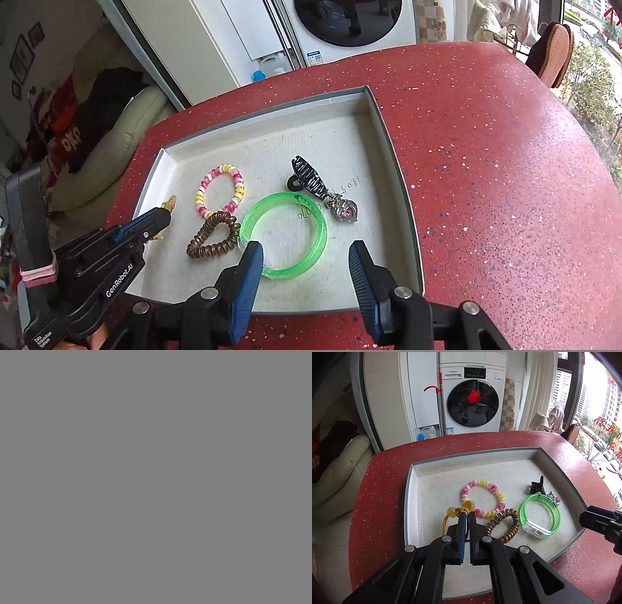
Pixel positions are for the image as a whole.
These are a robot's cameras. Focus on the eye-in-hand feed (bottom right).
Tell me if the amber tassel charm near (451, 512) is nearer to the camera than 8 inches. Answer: yep
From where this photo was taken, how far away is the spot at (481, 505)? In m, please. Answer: 0.180 meters
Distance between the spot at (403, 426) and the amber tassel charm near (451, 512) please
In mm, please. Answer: 817 millimeters
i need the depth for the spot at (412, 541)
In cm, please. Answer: 12.7 centimeters
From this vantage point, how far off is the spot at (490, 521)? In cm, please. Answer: 15.3 centimeters
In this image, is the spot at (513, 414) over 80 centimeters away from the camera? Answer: yep
